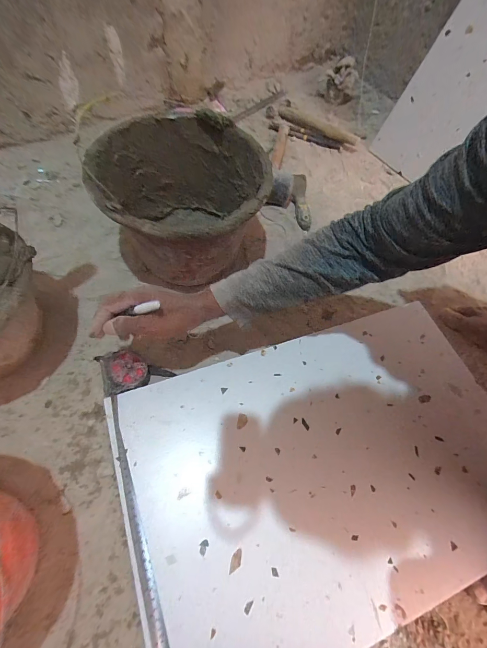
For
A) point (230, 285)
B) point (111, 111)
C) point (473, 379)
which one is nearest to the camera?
point (230, 285)

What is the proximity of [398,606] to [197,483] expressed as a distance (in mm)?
293

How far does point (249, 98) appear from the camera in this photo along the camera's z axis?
955 mm

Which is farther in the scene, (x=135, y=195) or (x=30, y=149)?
(x=30, y=149)

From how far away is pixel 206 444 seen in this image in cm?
44.6

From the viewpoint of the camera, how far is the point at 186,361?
530 mm

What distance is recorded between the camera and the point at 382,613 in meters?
0.374

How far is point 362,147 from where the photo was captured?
862 millimetres

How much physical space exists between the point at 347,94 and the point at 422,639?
1298 mm

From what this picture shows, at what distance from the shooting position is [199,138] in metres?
0.559

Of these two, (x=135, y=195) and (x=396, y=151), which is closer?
(x=135, y=195)

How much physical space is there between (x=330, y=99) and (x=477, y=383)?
957 millimetres

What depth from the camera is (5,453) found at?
44.3 cm

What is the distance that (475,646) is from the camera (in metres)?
0.385

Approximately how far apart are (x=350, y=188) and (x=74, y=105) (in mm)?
716

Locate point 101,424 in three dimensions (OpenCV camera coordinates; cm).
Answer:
(-22.0, 15.7, 46.9)

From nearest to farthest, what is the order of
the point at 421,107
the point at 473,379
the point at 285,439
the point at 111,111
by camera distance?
the point at 285,439 → the point at 473,379 → the point at 421,107 → the point at 111,111

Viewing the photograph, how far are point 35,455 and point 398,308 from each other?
669mm

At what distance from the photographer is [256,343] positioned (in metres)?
0.555

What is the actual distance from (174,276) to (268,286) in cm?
24.5

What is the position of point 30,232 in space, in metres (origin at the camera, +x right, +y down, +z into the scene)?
(-0.455, -0.194, 0.645)

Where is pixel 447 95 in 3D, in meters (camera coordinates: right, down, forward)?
(0.460, -0.517, 0.683)
